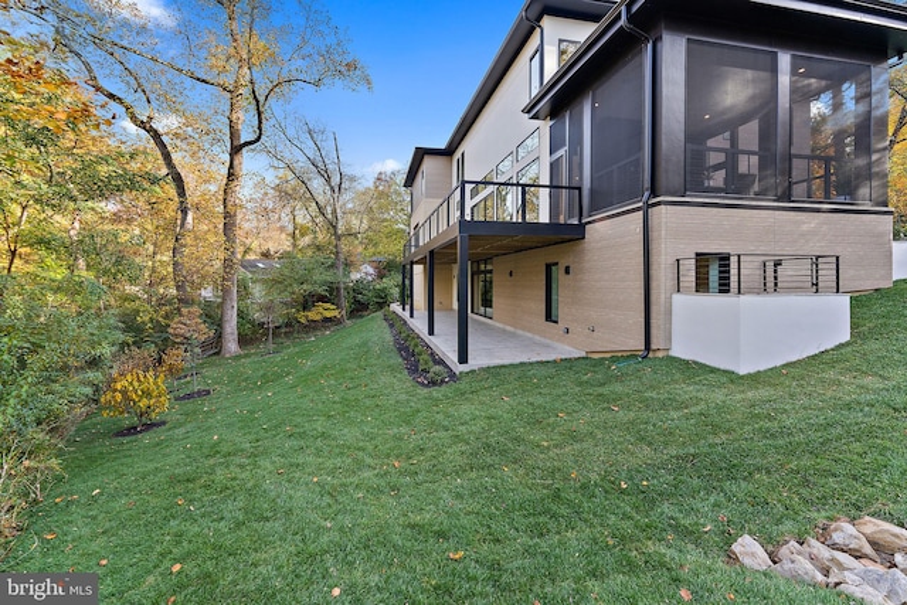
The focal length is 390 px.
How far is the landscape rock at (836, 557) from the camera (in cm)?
230.8
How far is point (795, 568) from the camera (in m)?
2.279
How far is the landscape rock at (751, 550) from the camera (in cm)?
244.3
